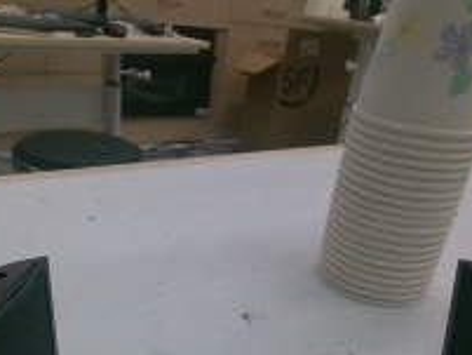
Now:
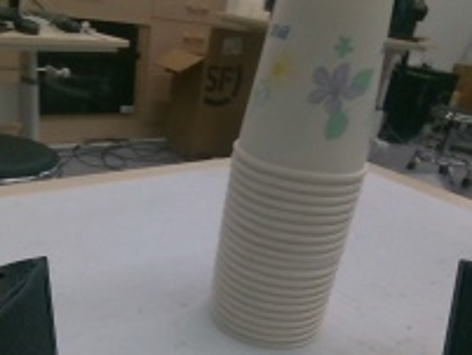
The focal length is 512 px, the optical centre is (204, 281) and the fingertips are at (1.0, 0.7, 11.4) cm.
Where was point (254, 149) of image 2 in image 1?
[375, 109]
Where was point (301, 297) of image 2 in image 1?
[415, 255]
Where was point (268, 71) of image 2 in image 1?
[395, 32]
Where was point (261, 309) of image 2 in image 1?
[374, 266]
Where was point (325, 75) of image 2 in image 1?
[454, 32]
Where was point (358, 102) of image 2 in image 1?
out of view
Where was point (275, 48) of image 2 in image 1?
[404, 8]
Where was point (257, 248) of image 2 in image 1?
[372, 205]
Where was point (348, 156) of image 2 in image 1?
[471, 113]
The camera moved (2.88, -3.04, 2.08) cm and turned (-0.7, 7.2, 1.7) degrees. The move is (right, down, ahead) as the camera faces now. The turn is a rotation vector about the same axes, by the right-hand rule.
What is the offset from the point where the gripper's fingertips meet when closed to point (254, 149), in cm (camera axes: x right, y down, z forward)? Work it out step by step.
Match in image 1: (375, 109)
Lens distortion: small
Without the rotation = (375, 109) rotated by (0.7, -7.2, -1.7) degrees = (302, 104)
Shift in x = 302 - 254 = 48 px
Pixels from centre = 302 - 204 = 98 px
Depth = (focal length · move right - pixels from centre · move ahead) / shift = (512 · 2.88 - 98 · 2.08) / 48 = (1474.56 - 203.84) / 48 = 1270.72 / 48 = 26.5 cm
Right of the camera = (x - centre x) · depth / focal length = (254 - 204) · 26.5 / 512 = 2.6 cm
Down from the camera = (y - centre y) · depth / focal length = (149 - 281) · 26.5 / 512 = -6.8 cm
From the fingertips = (right, down, depth) - fingertips = (2.6, -6.8, 26.5) - (1.0, 0.7, 11.4) = (1.6, -7.5, 15.1) cm
Would closing now pinch that exact spot? no
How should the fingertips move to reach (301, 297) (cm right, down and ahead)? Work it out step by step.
Match in image 1: (415, 255)
Lens distortion: small
Without the rotation = (415, 255) rotated by (0.7, -7.2, -1.7) degrees = (342, 245)
Shift in y = 245 - 297 = -52 px
Pixels from centre = 245 - 281 = -36 px
Depth = (focal length · move down - pixels from centre · move ahead) / shift = (512 · (-3.04) - (-36) · 2.08) / (-52) = (-1556.48 - (-74.88)) / (-52) = -1481.6 / (-52) = 28.5 cm
Right of the camera = (x - centre x) · depth / focal length = (301 - 204) · 28.5 / 512 = 5.4 cm
Down from the camera = (y - centre y) · depth / focal length = (297 - 281) · 28.5 / 512 = 0.9 cm
From the fingertips = (right, down, depth) - fingertips = (5.4, 0.9, 28.5) - (1.0, 0.7, 11.4) = (4.4, 0.2, 17.1) cm
Would closing now pinch that exact spot? no
